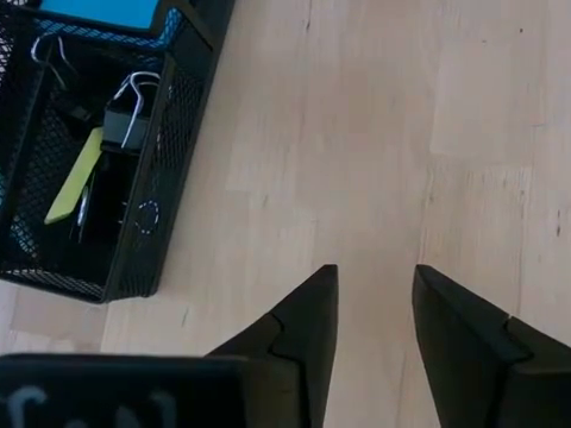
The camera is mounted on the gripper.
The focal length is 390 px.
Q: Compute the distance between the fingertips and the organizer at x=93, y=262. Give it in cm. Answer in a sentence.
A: The organizer at x=93, y=262 is 14.4 centimeters away.
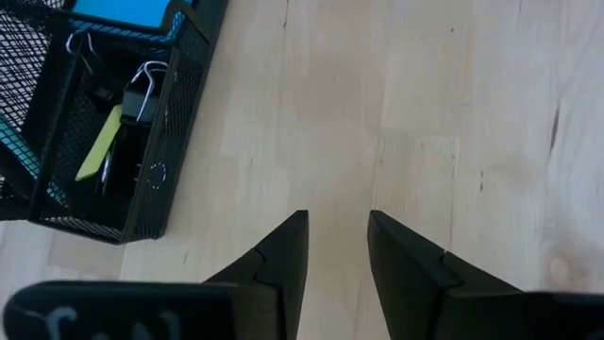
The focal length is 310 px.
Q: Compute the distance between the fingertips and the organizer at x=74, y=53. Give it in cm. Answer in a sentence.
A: The organizer at x=74, y=53 is 17.0 centimeters away.
